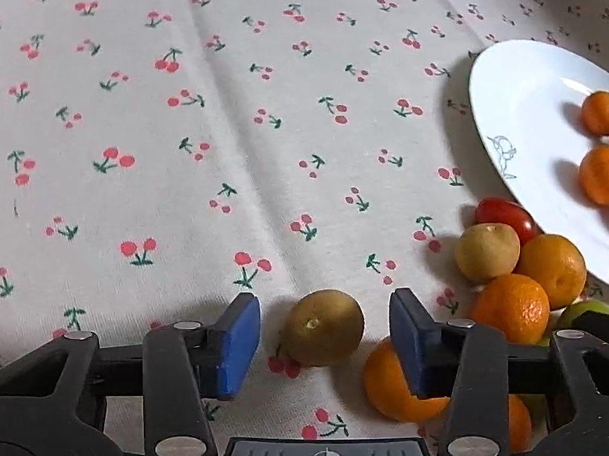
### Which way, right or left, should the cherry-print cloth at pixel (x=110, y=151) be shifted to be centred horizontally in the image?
Right

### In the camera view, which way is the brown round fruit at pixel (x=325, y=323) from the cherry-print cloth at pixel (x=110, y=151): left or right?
Right

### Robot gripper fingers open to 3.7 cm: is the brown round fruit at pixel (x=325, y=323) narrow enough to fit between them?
Yep

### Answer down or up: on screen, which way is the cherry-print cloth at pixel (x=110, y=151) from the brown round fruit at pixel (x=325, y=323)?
Up

